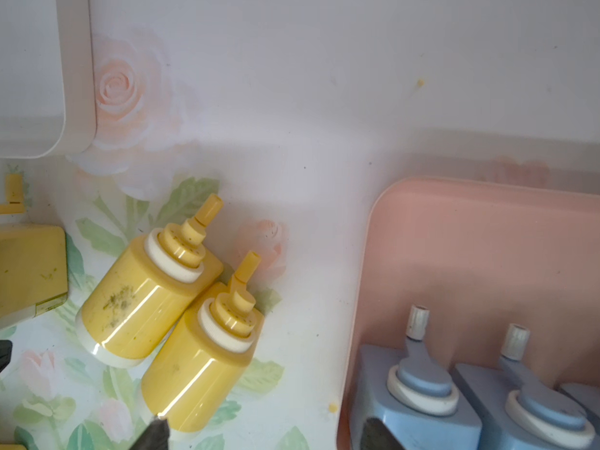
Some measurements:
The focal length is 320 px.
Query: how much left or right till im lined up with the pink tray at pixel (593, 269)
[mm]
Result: right 212
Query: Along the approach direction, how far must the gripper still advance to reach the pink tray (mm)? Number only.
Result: 122
